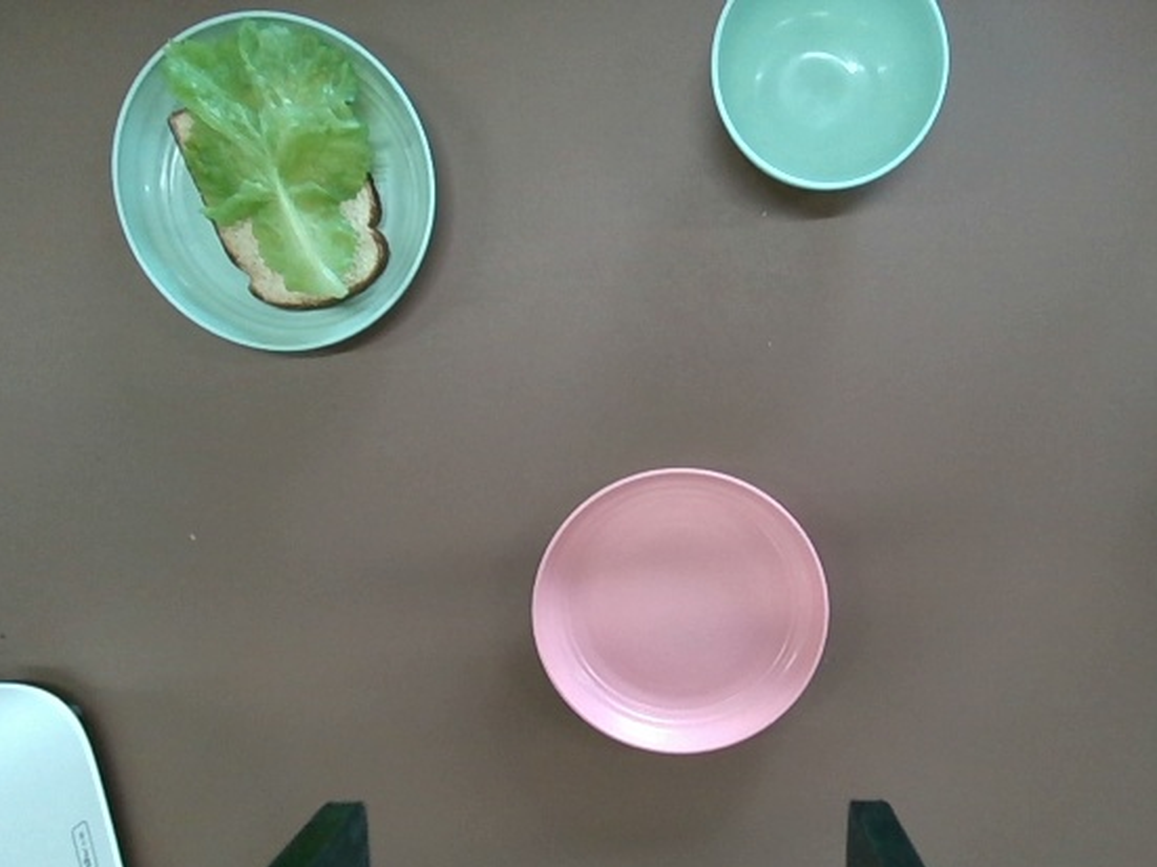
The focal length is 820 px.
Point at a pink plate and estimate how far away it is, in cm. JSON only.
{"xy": [681, 588], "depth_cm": 56.3}
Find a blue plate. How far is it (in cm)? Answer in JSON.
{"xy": [173, 240], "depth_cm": 51.6}
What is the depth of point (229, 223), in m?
0.50
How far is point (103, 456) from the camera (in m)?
0.55
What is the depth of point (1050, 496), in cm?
55.0
